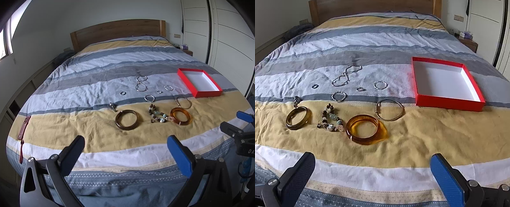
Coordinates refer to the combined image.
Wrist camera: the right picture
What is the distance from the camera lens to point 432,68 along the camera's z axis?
1.533 feet

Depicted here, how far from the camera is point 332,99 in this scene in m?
0.36

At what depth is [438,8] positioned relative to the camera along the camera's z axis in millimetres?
1412

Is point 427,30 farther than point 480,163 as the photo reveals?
Yes

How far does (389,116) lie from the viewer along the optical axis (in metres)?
0.32

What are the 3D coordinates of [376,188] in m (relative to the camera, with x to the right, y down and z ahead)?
(-0.008, 0.136, 0.186)

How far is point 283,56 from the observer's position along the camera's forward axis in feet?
2.42

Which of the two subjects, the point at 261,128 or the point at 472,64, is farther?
the point at 472,64

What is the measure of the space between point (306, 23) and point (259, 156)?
6.963 ft

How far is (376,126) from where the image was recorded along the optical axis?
29.3 centimetres

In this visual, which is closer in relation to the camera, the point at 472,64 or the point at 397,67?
the point at 397,67

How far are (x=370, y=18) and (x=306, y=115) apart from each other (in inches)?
55.14

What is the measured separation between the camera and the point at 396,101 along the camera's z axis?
0.35 meters

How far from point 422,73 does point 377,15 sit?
1.28 meters

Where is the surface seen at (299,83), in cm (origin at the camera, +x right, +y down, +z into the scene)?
(-30.2, -7.8, 42.9)

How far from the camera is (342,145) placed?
25.2cm

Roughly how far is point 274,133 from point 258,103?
0.24m

